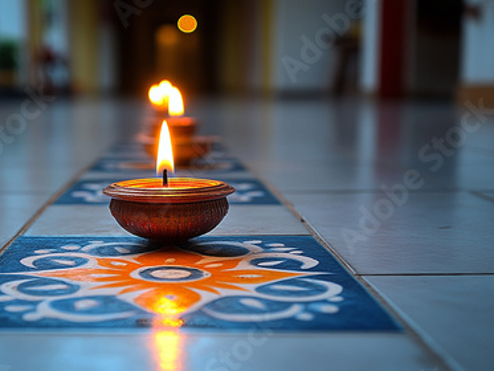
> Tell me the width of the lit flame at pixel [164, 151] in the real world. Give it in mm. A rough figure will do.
9
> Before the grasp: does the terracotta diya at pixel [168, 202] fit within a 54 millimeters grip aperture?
No.
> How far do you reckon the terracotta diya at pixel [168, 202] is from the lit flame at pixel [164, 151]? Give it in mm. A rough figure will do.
44
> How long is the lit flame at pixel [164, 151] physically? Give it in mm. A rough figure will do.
35
